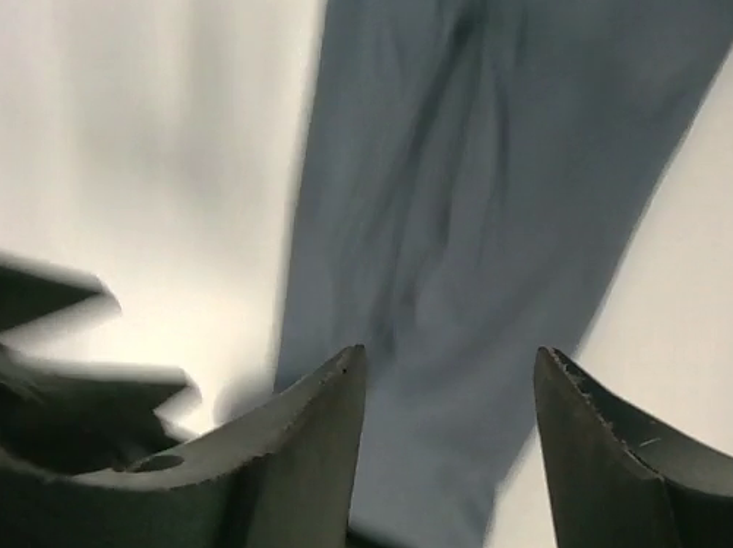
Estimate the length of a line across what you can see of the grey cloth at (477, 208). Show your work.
Physical size ≈ 21.1 cm
Endpoints: (310, 127), (611, 274)
Apparent size = √((611 − 310)² + (274 − 127)²) = 335 px
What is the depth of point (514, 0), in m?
0.31
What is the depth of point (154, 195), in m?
0.42
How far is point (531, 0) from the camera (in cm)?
30.5
